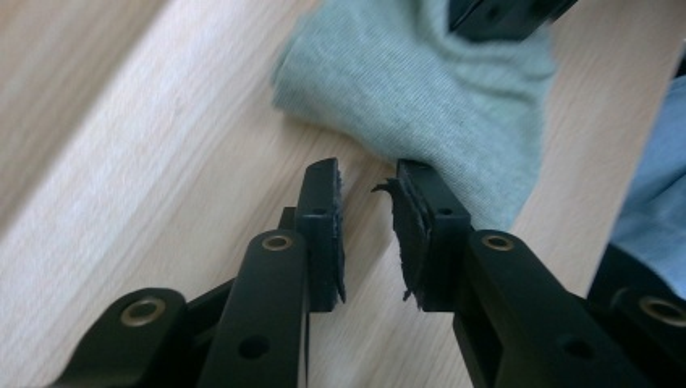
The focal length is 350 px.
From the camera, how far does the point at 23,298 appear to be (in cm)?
9.8

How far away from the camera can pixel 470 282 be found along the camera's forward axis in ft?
0.22

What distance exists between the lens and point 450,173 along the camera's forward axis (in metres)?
0.09

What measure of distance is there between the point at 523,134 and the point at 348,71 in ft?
0.19

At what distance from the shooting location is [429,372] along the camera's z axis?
114mm

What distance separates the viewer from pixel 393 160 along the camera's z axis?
9.3 cm

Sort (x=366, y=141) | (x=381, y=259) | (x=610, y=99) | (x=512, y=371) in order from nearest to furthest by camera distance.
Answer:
1. (x=512, y=371)
2. (x=366, y=141)
3. (x=381, y=259)
4. (x=610, y=99)

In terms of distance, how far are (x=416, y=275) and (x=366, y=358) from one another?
4.9 cm

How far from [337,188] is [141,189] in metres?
0.06

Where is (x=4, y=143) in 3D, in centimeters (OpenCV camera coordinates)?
(-9.8, -1.5, 10.1)

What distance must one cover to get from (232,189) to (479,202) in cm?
7.2

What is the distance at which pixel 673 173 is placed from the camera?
211 mm

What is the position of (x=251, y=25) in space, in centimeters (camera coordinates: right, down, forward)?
(-3.0, -5.6, 11.6)

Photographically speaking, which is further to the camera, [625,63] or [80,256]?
[625,63]

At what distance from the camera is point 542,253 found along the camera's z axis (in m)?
0.12

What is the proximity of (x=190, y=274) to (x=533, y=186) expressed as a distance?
0.336 feet

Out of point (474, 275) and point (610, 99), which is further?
point (610, 99)

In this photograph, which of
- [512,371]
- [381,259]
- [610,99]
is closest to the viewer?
[512,371]

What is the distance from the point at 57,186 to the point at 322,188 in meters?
0.08

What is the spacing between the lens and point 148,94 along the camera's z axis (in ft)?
0.36

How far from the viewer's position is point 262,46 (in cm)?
11.6

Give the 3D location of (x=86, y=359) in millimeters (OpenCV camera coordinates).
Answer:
(-36, 24, 50)

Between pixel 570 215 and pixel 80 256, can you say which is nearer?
pixel 80 256
